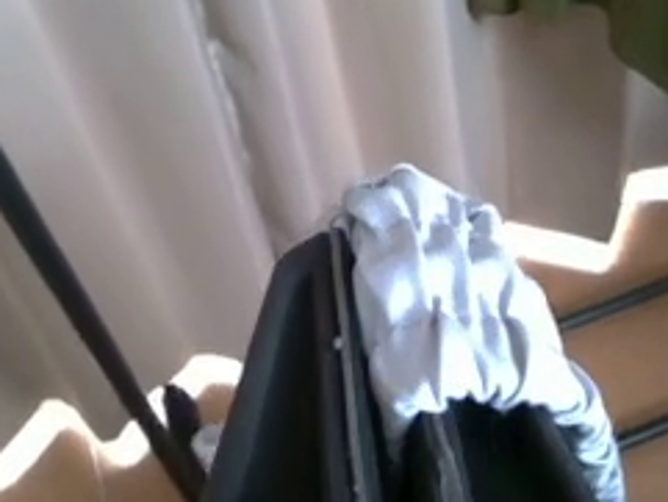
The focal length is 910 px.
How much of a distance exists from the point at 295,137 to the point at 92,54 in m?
0.211

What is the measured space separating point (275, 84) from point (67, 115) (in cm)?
19.1

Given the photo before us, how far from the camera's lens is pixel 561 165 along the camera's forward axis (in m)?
1.069

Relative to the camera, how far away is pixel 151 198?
3.007 feet

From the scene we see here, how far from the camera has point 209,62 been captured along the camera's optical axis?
32.27 inches

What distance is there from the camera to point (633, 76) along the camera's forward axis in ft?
3.264

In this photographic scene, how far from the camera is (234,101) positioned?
2.837 feet

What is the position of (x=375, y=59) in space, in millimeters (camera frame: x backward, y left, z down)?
(-860, -36, -177)

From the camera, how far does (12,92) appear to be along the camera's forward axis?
762mm

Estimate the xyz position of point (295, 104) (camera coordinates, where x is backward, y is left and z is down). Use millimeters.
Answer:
(-868, 39, -138)

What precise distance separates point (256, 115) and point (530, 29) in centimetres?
28.4

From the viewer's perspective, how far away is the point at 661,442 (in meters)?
1.056

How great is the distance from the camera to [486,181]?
1.061 meters

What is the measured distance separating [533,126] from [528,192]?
0.352ft

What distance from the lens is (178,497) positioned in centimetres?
108.3

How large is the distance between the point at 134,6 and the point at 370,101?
245 millimetres

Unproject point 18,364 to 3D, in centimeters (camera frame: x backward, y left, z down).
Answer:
(-102.3, 36.6, 13.1)

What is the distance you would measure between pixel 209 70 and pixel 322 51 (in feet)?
0.341
